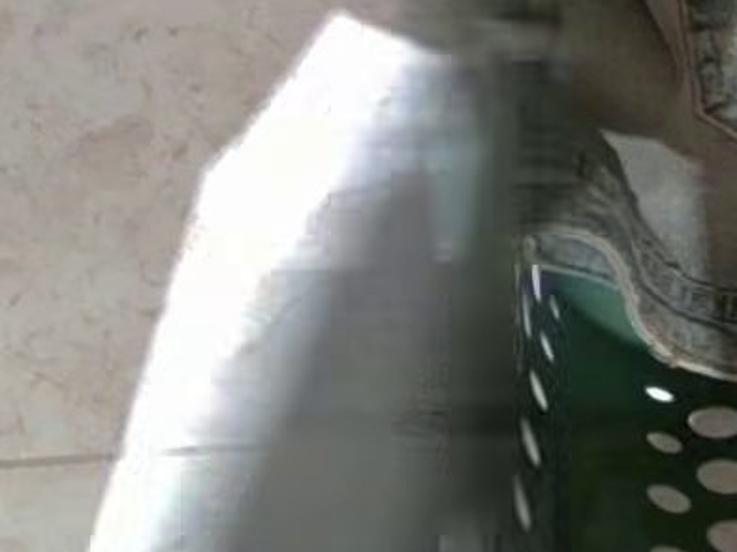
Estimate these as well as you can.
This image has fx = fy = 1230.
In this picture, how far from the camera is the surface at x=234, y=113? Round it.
0.46 meters
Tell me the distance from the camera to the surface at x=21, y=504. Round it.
0.50 meters
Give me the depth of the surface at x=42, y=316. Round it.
0.48 meters
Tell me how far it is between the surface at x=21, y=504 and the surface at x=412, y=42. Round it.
0.23 meters
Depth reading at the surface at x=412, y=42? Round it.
0.44 meters
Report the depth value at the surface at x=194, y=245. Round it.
0.47 meters
